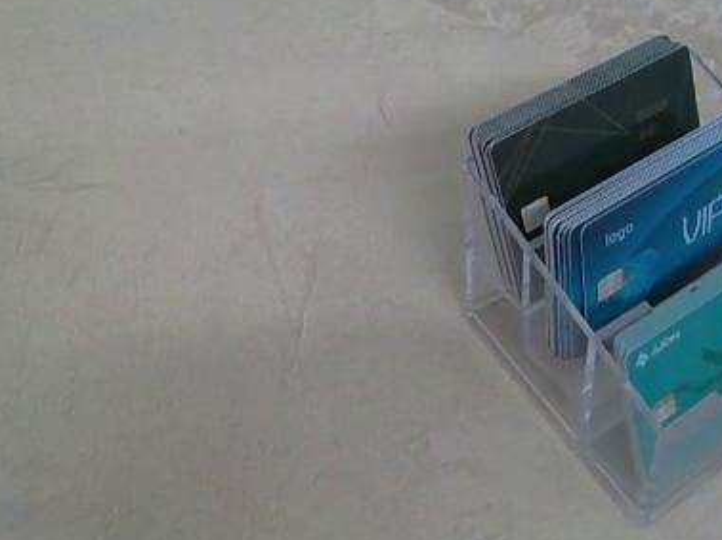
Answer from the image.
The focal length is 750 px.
line length the black cards @ (598, 136) to the blue cards @ (675, 231) (metres):
0.040
the blue cards @ (675, 231) range from camera (metres):
0.245
depth at the black cards @ (598, 136) (metres):
0.244
measured depth of point (539, 10) (metres):
0.373
lens-to-point (230, 12) distance (metres):
0.363
point (526, 201) depth value (metres):
0.237
point (621, 418) depth (metres):
0.228
